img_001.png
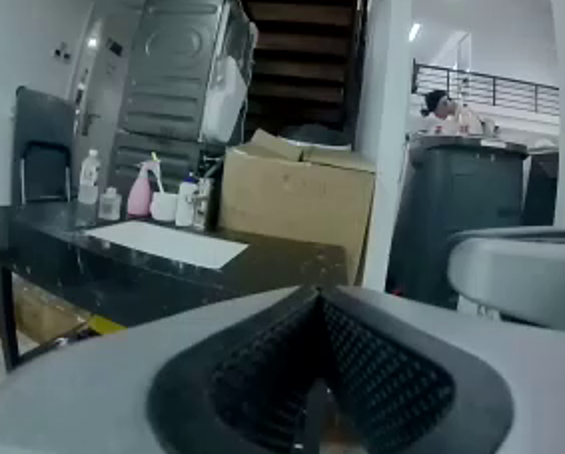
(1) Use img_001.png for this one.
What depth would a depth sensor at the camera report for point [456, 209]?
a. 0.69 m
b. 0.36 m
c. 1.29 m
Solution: c. 1.29 m
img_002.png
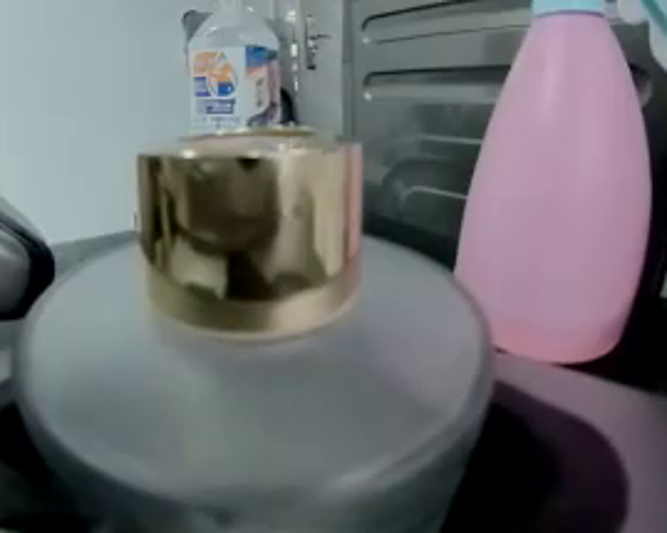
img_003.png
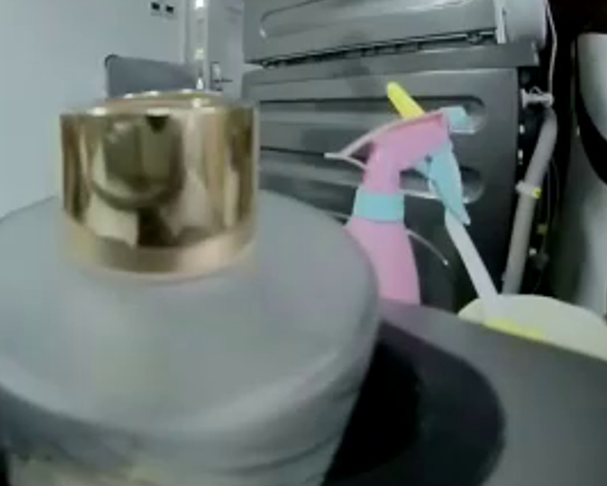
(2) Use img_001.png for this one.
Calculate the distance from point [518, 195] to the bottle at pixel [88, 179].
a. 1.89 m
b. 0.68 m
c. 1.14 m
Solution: a. 1.89 m
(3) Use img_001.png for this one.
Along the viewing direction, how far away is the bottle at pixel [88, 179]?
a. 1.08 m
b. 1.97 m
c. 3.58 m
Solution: a. 1.08 m
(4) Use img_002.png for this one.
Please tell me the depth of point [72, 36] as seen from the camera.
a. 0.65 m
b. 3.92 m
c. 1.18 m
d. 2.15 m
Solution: c. 1.18 m
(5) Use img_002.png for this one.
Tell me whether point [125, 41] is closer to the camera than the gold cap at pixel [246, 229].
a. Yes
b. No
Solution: b. No
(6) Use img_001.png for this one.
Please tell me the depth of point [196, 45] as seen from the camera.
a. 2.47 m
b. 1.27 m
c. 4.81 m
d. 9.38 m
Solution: b. 1.27 m
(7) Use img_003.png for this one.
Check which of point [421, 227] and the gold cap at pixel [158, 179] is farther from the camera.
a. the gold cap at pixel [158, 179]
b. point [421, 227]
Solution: b. point [421, 227]
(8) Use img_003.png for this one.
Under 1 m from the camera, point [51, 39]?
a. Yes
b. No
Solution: b. No
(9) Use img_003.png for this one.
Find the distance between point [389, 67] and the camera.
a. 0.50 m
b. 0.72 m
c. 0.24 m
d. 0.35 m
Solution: a. 0.50 m
